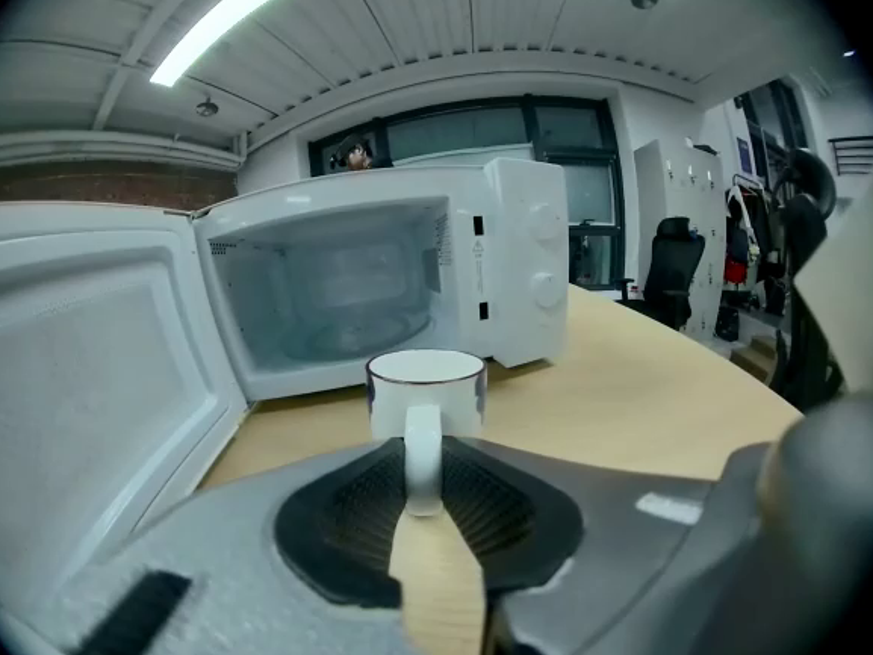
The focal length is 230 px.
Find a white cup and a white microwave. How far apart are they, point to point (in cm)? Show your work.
White cup: at (427, 389), depth ≈ 11.6 cm
White microwave: at (380, 280), depth ≈ 50.8 cm
Gap in the image plane ≈ 16.4 cm
Depth gap = 50.8 - 11.6 = 39.2 cm
Straight-line distance = sqrt(gap in the image plane^2 + depth gap^2) = sqrt(16.4^2 + 39.2^2) = 42.5 cm
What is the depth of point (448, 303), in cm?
31.0
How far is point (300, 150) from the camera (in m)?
2.18
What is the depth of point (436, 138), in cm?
207.5
